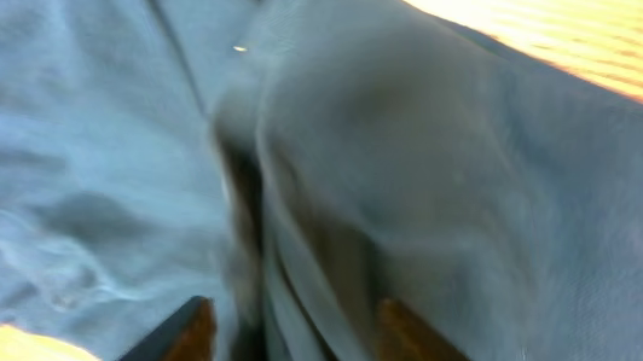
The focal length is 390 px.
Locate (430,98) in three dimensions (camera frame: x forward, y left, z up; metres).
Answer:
(0.160, -0.044, 0.033)

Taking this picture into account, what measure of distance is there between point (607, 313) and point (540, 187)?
57mm

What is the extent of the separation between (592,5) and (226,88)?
0.16 metres

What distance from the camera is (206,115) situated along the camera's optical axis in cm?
16.8

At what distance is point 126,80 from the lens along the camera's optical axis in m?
0.17

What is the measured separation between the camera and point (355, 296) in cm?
16.4

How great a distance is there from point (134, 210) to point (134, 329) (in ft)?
0.20

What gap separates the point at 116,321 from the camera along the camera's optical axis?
19.2 centimetres

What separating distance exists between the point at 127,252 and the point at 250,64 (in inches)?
4.14

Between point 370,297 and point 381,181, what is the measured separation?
1.91 inches

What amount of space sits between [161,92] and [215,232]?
67 mm

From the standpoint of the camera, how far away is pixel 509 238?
0.16 meters

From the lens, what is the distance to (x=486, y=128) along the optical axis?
16.0 centimetres

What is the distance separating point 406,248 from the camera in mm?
165

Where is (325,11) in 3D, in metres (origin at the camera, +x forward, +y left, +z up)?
(0.162, -0.002, 0.070)

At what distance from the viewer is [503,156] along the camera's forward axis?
0.16 meters

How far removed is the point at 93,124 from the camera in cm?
16.9

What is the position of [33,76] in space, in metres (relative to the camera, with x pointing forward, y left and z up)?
(0.170, 0.133, 0.048)
